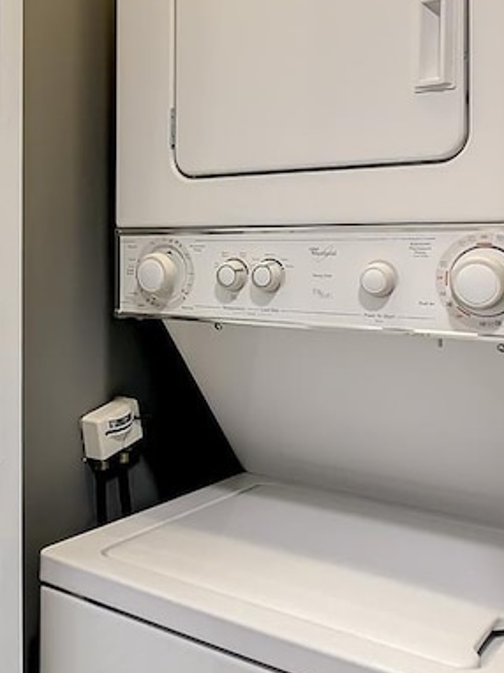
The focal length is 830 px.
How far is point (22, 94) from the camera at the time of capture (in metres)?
1.52

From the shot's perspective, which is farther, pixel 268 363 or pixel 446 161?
pixel 268 363

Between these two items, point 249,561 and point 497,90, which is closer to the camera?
point 497,90

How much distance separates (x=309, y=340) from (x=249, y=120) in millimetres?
458

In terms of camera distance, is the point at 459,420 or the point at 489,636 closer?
the point at 489,636

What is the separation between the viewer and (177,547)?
63.5 inches

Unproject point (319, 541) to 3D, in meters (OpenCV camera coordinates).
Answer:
(0.12, 0.39, 1.67)

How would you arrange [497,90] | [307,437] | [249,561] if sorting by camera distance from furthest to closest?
[307,437], [249,561], [497,90]

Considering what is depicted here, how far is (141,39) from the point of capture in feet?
5.37

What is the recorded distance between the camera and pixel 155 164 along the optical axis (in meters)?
1.64

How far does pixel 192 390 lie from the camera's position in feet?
7.09

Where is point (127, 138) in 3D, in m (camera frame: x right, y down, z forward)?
(-0.26, -0.41, 1.68)

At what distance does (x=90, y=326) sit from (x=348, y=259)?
0.66 meters

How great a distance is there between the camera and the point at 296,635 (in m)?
1.28

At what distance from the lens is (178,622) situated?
1374 millimetres

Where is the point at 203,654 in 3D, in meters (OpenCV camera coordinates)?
(-0.08, 0.50, 1.35)

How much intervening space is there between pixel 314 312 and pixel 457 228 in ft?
0.92

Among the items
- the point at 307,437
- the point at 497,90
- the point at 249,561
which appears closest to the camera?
the point at 497,90

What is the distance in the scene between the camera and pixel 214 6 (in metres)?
1.54

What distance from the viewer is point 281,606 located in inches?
54.0

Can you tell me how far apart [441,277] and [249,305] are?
357 millimetres

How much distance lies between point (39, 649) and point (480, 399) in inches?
38.7

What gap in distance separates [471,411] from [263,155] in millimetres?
599
